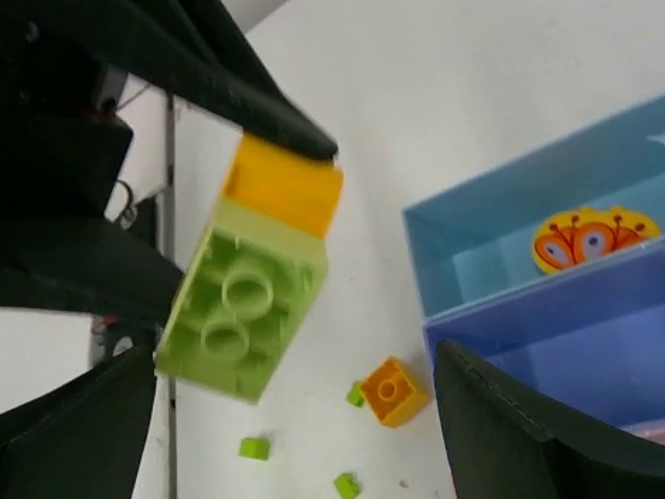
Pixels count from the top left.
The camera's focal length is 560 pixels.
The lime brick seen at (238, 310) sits 0.143 meters from the camera.
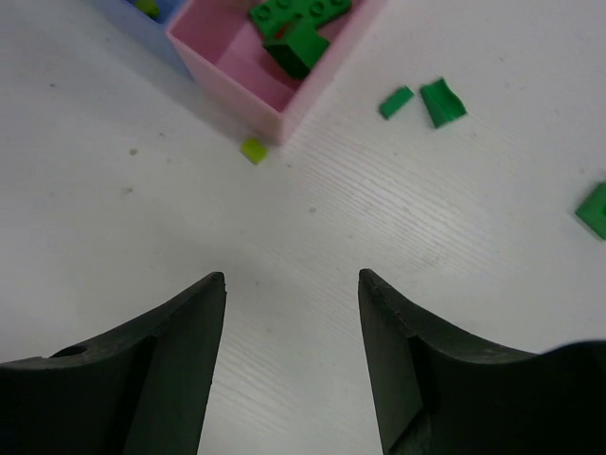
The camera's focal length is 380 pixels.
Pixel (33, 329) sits 0.253 meters from the camera.
